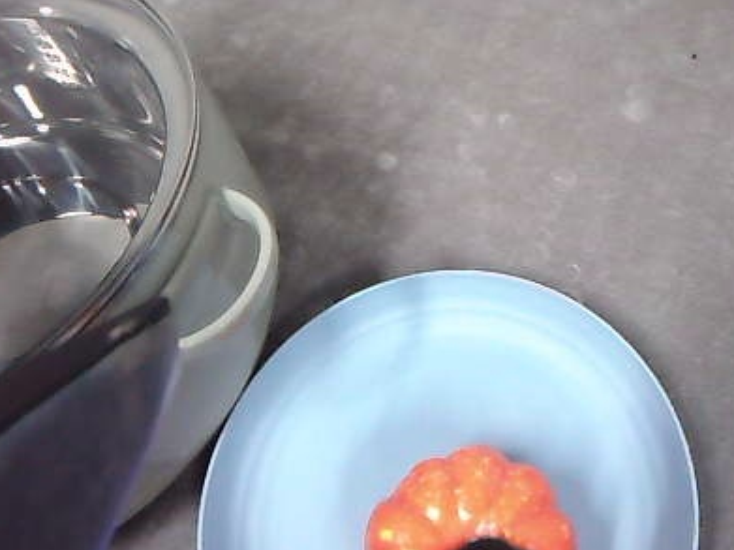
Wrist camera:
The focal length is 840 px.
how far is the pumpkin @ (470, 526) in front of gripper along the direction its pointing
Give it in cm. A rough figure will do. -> ~12 cm
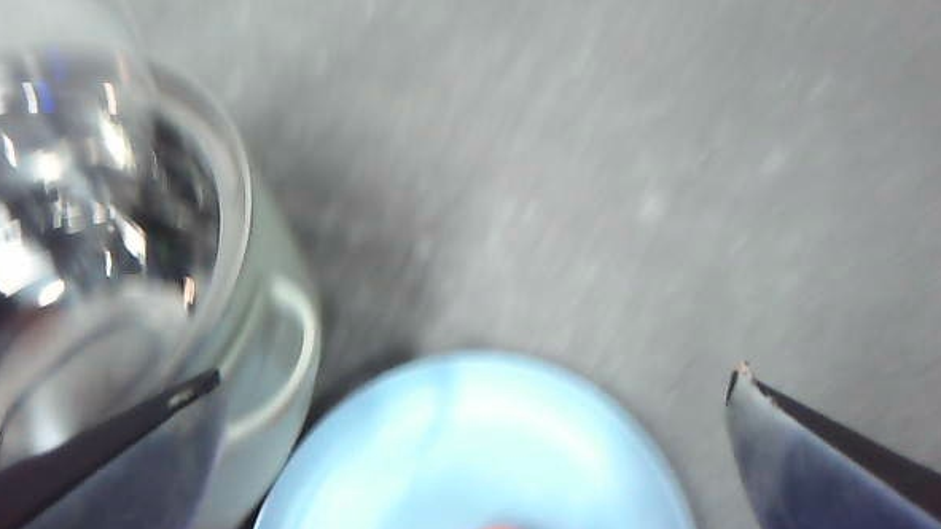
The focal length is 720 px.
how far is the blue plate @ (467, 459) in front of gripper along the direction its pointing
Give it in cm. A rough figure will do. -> ~19 cm
